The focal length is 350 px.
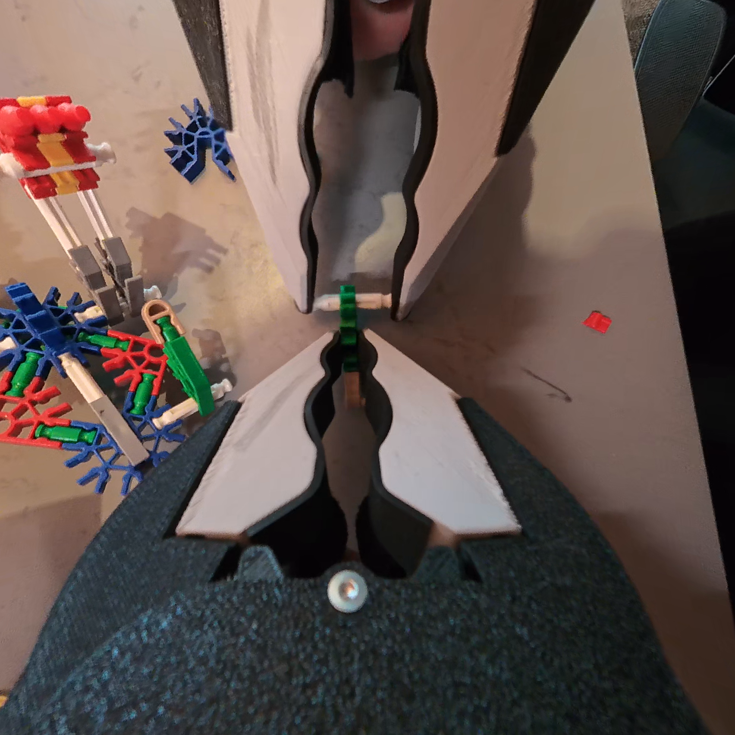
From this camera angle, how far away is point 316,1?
0.260ft

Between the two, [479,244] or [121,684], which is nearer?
[121,684]

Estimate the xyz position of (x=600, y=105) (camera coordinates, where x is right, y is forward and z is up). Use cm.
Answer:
(9.9, 15.3, 11.2)

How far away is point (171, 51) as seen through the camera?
0.161 meters

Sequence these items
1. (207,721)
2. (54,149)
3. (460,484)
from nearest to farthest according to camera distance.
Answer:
(207,721), (460,484), (54,149)

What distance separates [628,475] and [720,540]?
49 mm

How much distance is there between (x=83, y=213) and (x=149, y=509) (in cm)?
16.5

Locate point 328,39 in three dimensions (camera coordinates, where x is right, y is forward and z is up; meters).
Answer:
(-0.010, 0.083, 0.078)

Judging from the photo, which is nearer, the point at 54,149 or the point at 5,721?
the point at 5,721

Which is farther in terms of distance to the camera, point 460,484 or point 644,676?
point 460,484

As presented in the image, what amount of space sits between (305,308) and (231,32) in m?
0.082

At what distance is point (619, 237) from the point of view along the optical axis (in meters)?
0.151

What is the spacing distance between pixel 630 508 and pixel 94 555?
0.181 metres

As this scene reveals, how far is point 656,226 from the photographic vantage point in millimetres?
151

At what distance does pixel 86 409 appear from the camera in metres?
0.157

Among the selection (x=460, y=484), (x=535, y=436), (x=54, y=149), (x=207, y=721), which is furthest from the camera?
(x=535, y=436)

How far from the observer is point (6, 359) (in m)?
0.120

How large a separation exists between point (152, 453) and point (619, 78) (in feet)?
0.804

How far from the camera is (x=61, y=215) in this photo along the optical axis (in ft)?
0.372

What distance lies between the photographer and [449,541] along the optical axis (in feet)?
0.206

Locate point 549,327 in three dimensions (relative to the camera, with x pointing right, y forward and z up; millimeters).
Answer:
(77, 151, 17)

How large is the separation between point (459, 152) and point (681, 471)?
0.153 m

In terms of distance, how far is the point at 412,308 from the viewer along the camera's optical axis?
14.5cm
